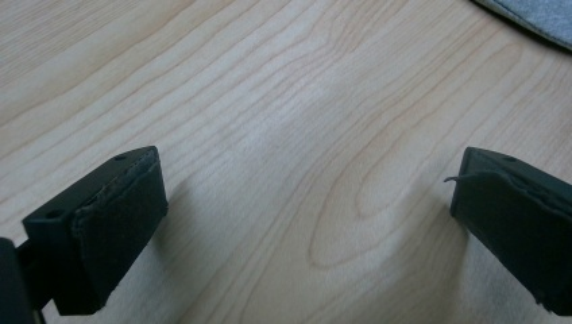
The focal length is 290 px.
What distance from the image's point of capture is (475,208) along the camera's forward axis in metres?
0.077

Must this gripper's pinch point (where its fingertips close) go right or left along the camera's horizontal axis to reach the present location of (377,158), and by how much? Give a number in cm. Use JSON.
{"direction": "right", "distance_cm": 2.2}

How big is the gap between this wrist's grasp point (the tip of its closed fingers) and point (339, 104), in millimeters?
26

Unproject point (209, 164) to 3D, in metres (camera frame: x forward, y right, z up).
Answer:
(0.102, -0.027, -0.001)

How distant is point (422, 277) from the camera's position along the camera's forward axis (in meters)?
0.088

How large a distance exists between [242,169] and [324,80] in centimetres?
4.9

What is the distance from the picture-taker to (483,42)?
0.414ft

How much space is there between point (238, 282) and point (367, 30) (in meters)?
0.114

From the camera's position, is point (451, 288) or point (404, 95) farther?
point (404, 95)

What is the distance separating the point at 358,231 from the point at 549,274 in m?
0.046

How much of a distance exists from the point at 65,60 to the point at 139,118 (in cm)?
4.5

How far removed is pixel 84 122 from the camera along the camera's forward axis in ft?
0.353

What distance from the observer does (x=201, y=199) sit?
0.318 ft

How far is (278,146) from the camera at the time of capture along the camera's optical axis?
0.105 m

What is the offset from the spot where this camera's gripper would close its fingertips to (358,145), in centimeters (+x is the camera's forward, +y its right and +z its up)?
(-0.6, 1.6, 0.8)

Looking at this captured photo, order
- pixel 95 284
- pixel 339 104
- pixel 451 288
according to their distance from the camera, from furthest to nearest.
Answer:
pixel 339 104
pixel 451 288
pixel 95 284

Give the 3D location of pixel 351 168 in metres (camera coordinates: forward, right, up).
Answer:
(0.102, 0.023, -0.002)

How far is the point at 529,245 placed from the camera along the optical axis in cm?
6.2

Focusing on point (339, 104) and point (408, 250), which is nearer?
point (408, 250)

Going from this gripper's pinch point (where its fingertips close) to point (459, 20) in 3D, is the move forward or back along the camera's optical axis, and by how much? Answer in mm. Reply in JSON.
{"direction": "forward", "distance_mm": 19}

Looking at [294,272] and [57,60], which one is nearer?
[294,272]

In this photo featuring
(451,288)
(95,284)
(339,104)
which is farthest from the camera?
(339,104)

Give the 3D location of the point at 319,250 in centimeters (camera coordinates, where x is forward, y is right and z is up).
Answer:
(9.1, 1.0, -2.7)

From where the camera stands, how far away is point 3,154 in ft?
0.334

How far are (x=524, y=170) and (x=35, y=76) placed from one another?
6.53 inches

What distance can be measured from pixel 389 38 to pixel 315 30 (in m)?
0.032

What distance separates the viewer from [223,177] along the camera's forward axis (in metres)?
0.100
